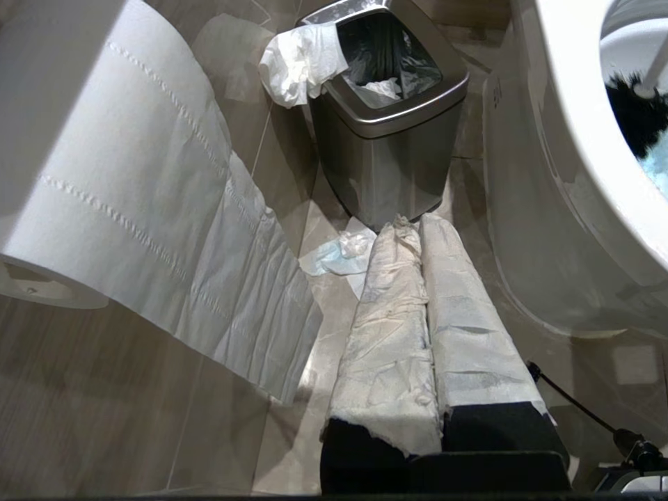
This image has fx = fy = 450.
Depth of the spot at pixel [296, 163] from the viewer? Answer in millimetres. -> Its depth is about 751 mm.
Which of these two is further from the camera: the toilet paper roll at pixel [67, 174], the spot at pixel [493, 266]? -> The spot at pixel [493, 266] is the more distant one.
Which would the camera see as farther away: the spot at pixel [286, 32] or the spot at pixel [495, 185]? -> The spot at pixel [495, 185] is deeper.
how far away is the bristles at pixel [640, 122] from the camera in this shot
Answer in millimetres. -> That's 554 mm.
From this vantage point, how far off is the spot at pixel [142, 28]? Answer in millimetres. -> I'd estimate 171 mm.
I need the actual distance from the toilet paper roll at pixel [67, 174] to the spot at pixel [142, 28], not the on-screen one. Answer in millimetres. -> That's roughly 66 mm.
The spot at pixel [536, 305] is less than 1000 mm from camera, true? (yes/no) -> Yes
